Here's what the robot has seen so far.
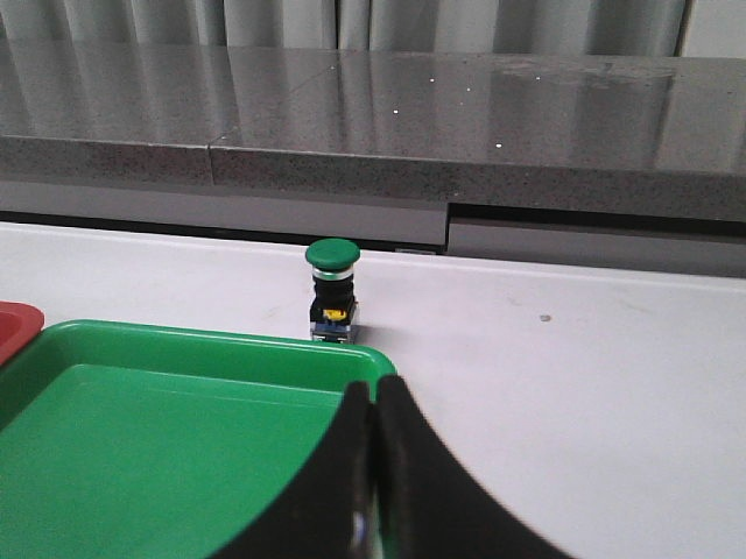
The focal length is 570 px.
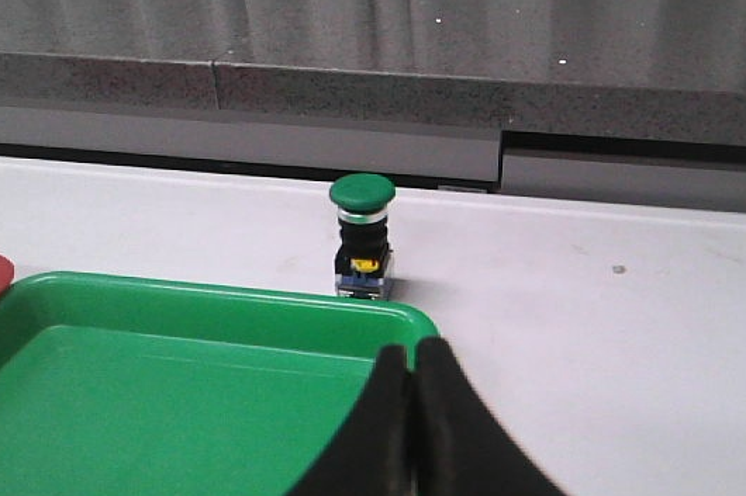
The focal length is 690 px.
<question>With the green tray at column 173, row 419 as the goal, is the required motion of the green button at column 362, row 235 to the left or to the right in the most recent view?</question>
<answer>left</answer>
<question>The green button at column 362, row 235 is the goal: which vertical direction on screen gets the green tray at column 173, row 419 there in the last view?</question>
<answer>up</answer>
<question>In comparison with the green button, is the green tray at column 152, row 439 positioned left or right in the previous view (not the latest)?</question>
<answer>left</answer>
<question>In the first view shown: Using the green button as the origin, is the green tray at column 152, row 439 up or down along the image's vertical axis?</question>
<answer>down</answer>
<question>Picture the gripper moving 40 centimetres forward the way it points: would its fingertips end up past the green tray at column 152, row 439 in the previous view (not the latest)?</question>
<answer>yes</answer>
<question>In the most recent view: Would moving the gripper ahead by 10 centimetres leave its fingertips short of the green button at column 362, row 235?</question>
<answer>yes</answer>
